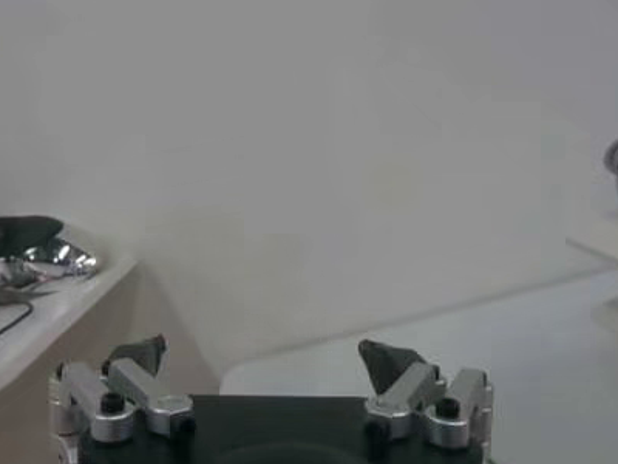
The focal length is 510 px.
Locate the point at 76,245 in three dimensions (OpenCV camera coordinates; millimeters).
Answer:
(-317, 18, 660)

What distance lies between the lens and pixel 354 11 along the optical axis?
628mm

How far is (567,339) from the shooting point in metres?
0.576

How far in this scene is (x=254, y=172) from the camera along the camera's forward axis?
2.243ft

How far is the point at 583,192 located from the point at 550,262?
9.5 cm

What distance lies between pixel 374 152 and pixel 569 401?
13.65 inches

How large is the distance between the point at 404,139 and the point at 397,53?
0.106 meters

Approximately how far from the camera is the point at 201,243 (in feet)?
2.343

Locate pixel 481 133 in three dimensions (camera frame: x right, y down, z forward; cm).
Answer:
(21.1, -12.2, 65.9)

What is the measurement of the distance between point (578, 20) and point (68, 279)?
2.309 feet

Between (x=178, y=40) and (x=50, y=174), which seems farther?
(x=50, y=174)

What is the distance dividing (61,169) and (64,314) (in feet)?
0.886

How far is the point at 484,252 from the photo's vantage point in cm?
69.6

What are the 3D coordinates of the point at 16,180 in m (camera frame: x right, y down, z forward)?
(-0.433, -0.077, 0.702)

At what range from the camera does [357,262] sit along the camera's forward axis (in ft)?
2.325

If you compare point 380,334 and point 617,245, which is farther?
point 380,334

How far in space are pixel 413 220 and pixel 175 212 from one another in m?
0.325

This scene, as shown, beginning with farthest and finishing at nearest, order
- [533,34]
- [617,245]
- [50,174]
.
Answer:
[50,174]
[533,34]
[617,245]

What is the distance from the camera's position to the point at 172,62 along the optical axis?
0.651 m

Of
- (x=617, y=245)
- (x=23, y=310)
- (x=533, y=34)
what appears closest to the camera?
(x=617, y=245)

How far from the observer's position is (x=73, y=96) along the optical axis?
668 mm

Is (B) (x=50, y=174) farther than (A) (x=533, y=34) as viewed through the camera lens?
Yes

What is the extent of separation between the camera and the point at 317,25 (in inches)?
24.95
